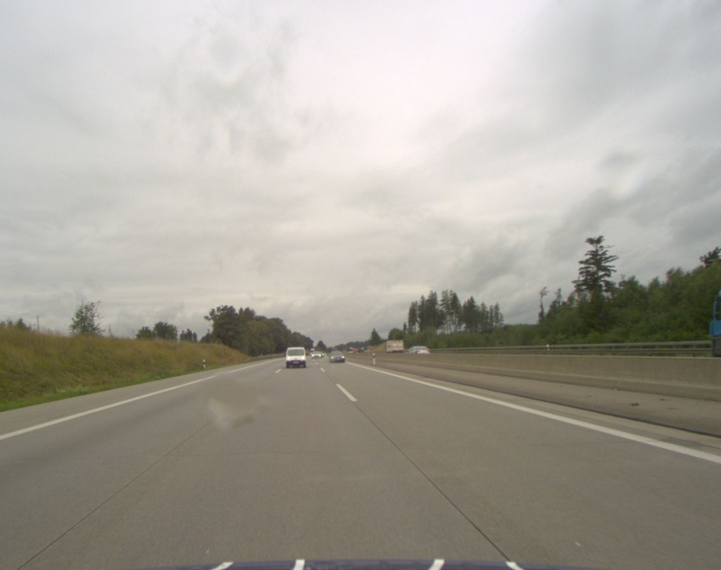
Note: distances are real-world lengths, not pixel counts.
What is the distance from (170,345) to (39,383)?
30.1 metres

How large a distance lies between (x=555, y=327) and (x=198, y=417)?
80258mm

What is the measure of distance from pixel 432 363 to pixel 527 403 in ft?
54.5

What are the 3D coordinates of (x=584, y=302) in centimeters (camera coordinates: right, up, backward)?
(4241, -429, -8787)

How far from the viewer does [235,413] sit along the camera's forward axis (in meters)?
10.4

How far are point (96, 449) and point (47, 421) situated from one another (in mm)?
4594

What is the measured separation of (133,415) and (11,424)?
2.89 meters

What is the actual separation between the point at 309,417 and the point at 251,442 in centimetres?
274

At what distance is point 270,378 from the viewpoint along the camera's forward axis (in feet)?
75.7

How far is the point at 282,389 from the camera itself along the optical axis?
658 inches

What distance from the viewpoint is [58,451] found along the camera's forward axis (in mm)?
6248

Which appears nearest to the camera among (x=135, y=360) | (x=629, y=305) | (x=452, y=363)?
(x=452, y=363)

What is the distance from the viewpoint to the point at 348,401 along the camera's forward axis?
12.7 m

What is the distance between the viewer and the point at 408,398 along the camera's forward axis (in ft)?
43.1

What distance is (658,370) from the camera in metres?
11.0

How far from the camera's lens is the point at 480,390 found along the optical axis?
15337mm

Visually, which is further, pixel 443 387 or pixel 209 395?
pixel 443 387

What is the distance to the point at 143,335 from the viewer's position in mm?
40125

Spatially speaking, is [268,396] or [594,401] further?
[268,396]

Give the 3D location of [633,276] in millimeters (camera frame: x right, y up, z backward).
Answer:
(43276, 424, -75402)

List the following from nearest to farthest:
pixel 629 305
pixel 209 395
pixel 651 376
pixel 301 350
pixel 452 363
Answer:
pixel 651 376
pixel 209 395
pixel 452 363
pixel 301 350
pixel 629 305

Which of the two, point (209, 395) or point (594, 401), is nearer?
point (594, 401)

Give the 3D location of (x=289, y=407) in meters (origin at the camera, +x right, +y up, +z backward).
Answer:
(-2.11, -3.55, -11.41)
